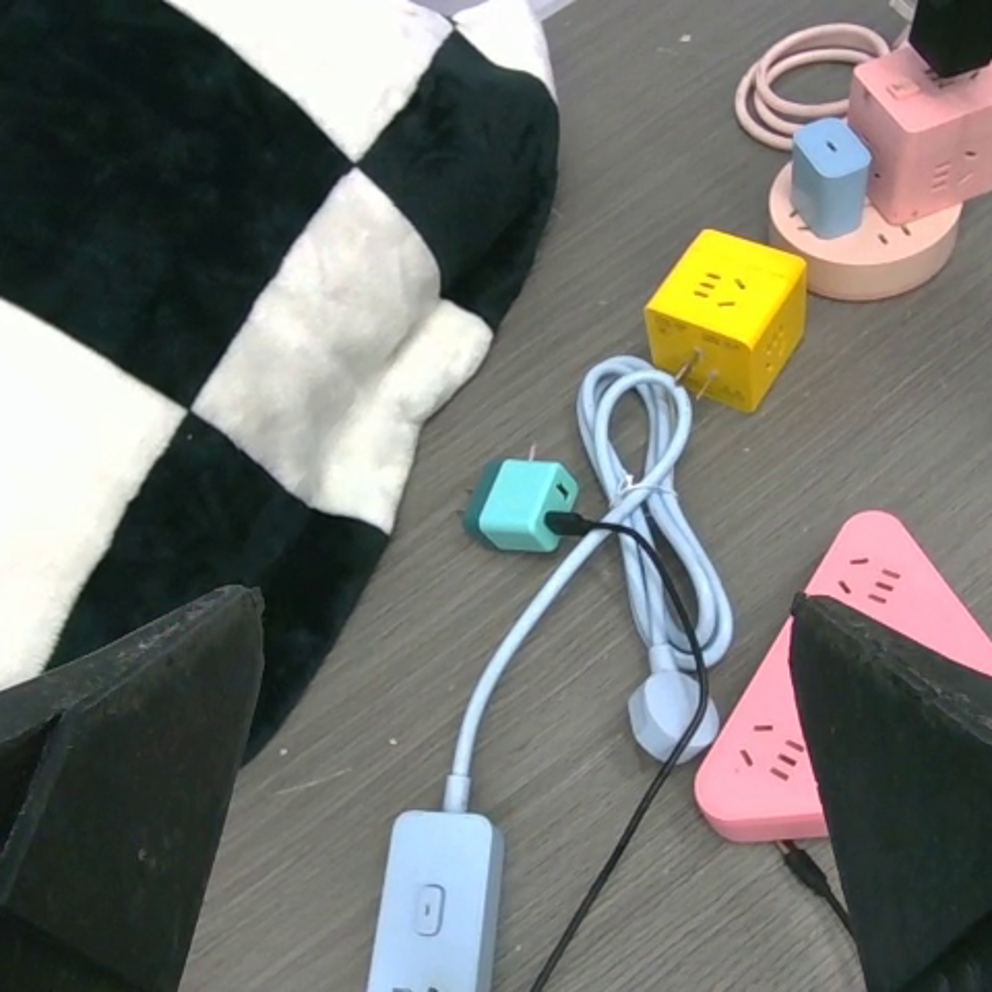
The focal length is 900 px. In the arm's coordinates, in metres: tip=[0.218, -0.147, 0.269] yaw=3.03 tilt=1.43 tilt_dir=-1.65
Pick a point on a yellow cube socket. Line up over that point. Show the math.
Yellow cube socket: pixel (724, 315)
Spot straight below the gripper: (671, 872)
Offset right in the picture ≈ 0.051 m
Offset up in the picture ≈ 0.235 m
Picture right, in the arm's axes = (cos(yaw), sin(yaw)) = (cos(3.03), sin(3.03)) = (-0.994, 0.111)
Picture up, in the arm's axes = (-sin(yaw), cos(yaw)) = (-0.111, -0.994)
Move = offset right × picture right + offset up × picture up = 0.051 × (-0.994, 0.111) + 0.235 × (-0.111, -0.994) = (-0.077, -0.228) m
Goal = tip + move = (0.218, -0.147) + (-0.077, -0.228) = (0.141, -0.375) m
Length of the move = √((-0.077)² + (-0.228)²) = 0.241 m
Lined up before the move (within 0.02 m)? 0.241 ≥ 0.02, so no
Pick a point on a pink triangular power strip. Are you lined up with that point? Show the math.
Pink triangular power strip: pixel (877, 573)
Spot straight below the gripper: (671, 872)
Offset right in the picture ≈ 0.098 m
Offset up in the picture ≈ 0.108 m
Picture right, in the arm's axes = (cos(yaw), sin(yaw)) = (cos(3.03), sin(3.03)) = (-0.994, 0.111)
Picture up, in the arm's axes = (-sin(yaw), cos(yaw)) = (-0.111, -0.994)
Move = offset right × picture right + offset up × picture up = 0.098 × (-0.994, 0.111) + 0.108 × (-0.111, -0.994) = (-0.109, -0.096) m
Goal = tip + move = (0.218, -0.147) + (-0.109, -0.096) = (0.109, -0.243) m
Length of the move = √((-0.109)² + (-0.096)²) = 0.145 m
Lined up (within 0.02 m)? 0.145 ≥ 0.02, so no
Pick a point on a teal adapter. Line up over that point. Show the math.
Teal adapter: pixel (523, 490)
Spot straight below the gripper: (671, 872)
Offset right in the picture ≈ -0.053 m
Offset up in the picture ≈ 0.169 m
Picture right, in the arm's axes = (cos(yaw), sin(yaw)) = (cos(3.03), sin(3.03)) = (-0.994, 0.111)
Picture up, in the arm's axes = (-sin(yaw), cos(yaw)) = (-0.111, -0.994)
Move = offset right × picture right + offset up × picture up = -0.053 × (-0.994, 0.111) + 0.169 × (-0.111, -0.994) = (0.034, -0.174) m
Goal = tip + move = (0.218, -0.147) + (0.034, -0.174) = (0.252, -0.321) m
Length of the move = √(0.034² + (-0.174)²) = 0.177 m
Lined up before the move (within 0.02 m)? 0.177 ≥ 0.02, so no
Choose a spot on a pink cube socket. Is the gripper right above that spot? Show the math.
Pink cube socket: pixel (931, 125)
Spot straight below the gripper: (671, 872)
Offset right in the picture ≈ 0.157 m
Offset up in the picture ≈ 0.306 m
Picture right, in the arm's axes = (cos(yaw), sin(yaw)) = (cos(3.03), sin(3.03)) = (-0.994, 0.111)
Picture up, in the arm's axes = (-sin(yaw), cos(yaw)) = (-0.111, -0.994)
Move = offset right × picture right + offset up × picture up = 0.157 × (-0.994, 0.111) + 0.306 × (-0.111, -0.994) = (-0.190, -0.287) m
Goal = tip + move = (0.218, -0.147) + (-0.190, -0.287) = (0.028, -0.434) m
Length of the move = √((-0.190)² + (-0.287)²) = 0.344 m
Lined up (within 0.02 m)? 0.344 ≥ 0.02, so no
